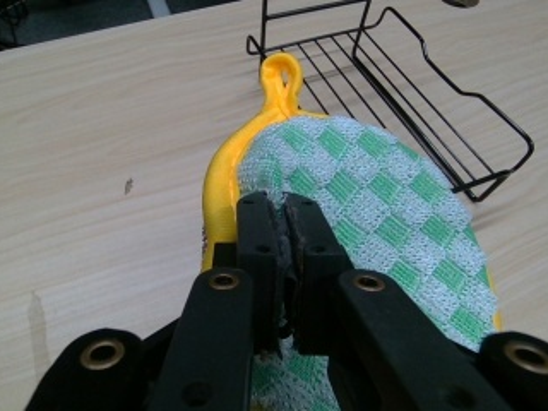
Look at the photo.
The difference in camera distance, pixel (166, 235) minus the pot holder at (369, 206), is 14cm.
In camera coordinates, pixel (55, 242) has a depth of 26cm.
Pixel (543, 259) lies at roughly 29cm from the camera.
